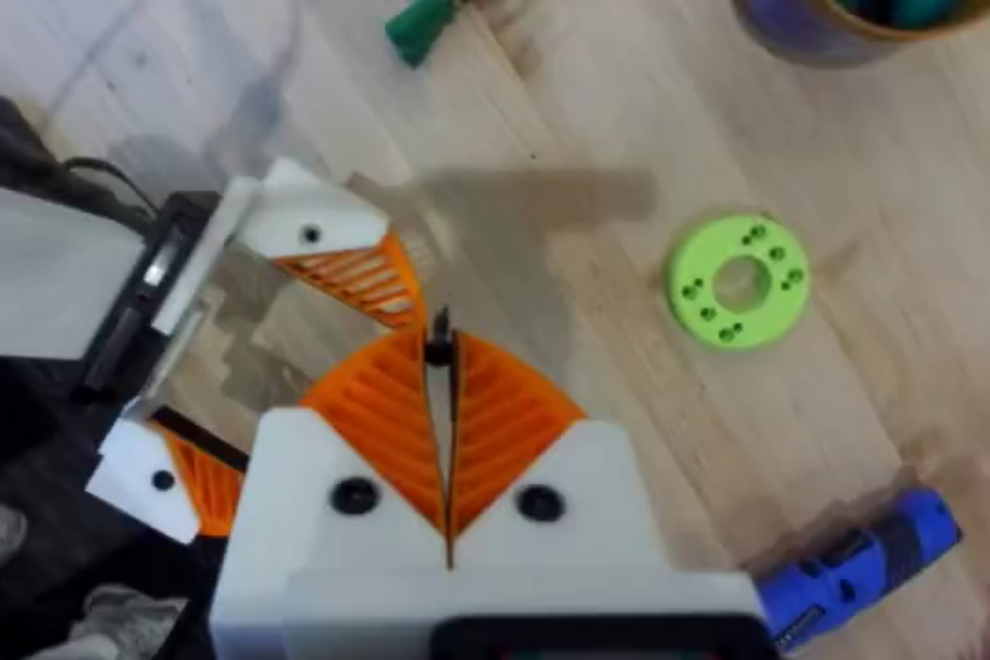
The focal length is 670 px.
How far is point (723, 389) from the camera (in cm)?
47.1
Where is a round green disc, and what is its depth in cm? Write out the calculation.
Position in the image: (736, 237)
Edges: (668, 282), (809, 282)
Apparent size = 809 − 668 = 141 px
Real size ≈ 9.1 cm
Distance from the camera = focal length × real size / apparent size = 670 × 9.1 / 141 = 43.2 cm
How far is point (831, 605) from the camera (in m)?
0.458
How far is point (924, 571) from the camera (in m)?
0.497
